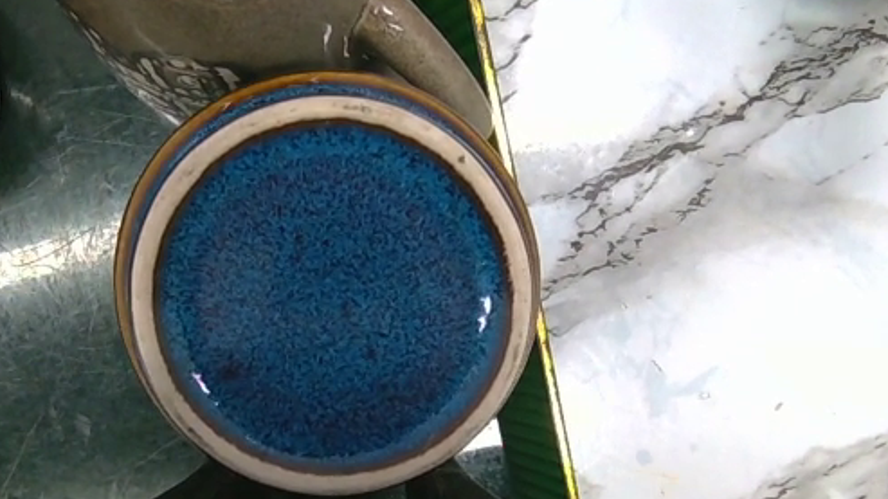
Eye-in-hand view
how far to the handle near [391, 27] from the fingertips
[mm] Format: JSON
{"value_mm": 81}
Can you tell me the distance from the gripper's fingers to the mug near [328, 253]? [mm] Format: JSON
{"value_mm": 69}
